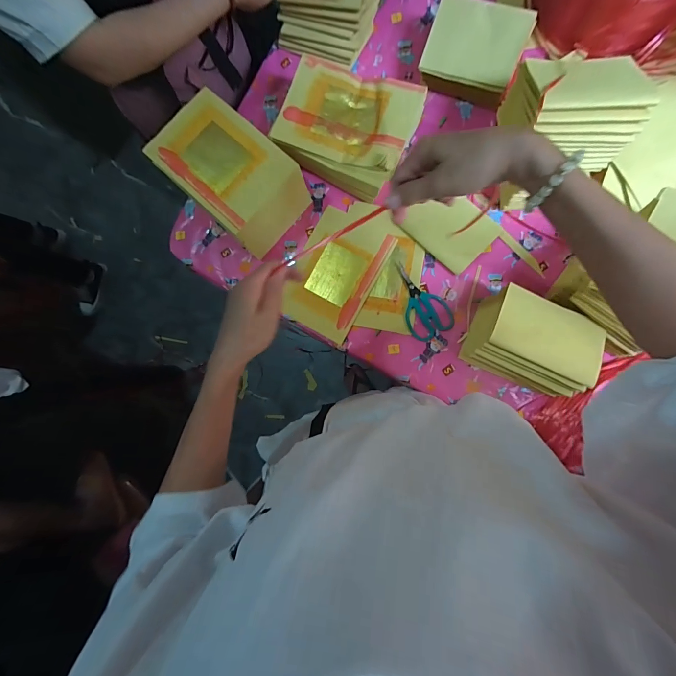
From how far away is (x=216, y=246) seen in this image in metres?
0.716

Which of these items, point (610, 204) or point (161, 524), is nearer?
point (610, 204)

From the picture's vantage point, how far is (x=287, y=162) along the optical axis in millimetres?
583

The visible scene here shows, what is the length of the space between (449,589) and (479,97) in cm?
76.8

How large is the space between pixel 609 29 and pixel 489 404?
71.6cm

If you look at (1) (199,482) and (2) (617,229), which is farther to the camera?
(1) (199,482)

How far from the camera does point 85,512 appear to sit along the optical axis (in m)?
0.919

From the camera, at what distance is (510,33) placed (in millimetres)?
576

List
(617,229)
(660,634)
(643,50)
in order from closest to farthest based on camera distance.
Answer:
(660,634) → (617,229) → (643,50)

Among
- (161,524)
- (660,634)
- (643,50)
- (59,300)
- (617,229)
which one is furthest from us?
(59,300)

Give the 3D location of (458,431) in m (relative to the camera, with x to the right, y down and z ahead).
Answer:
(0.136, 0.104, 0.391)

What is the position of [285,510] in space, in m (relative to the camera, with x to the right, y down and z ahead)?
(-0.040, 0.130, 0.267)

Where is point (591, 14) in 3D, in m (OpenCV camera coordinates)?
(0.438, -0.558, 0.585)

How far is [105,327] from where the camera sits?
1.478 m

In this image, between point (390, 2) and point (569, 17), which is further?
point (390, 2)

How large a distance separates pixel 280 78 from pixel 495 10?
1.354ft

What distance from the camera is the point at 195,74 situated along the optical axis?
2.200 feet

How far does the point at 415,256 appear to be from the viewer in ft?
2.199

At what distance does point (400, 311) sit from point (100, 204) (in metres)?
1.594

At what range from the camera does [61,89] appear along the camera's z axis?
134.6 centimetres

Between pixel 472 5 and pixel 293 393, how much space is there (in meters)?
1.249

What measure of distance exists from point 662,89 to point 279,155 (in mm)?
674

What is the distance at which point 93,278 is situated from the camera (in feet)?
4.919
